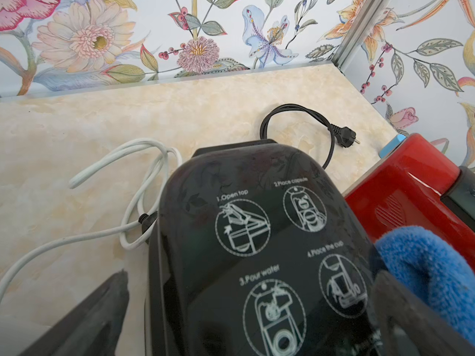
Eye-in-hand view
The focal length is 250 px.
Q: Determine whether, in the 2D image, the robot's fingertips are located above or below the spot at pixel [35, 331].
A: Above.
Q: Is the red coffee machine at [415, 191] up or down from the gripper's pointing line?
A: Down.
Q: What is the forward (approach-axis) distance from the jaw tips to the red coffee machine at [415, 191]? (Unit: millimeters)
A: Approx. 138 millimeters.
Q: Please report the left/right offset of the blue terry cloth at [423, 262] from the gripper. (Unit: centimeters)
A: 7.5 centimeters right.
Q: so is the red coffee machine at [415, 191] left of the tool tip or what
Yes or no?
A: No.
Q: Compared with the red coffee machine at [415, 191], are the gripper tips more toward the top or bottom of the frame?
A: Bottom.
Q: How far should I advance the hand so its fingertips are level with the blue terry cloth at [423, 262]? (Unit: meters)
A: Approx. 0.014 meters.
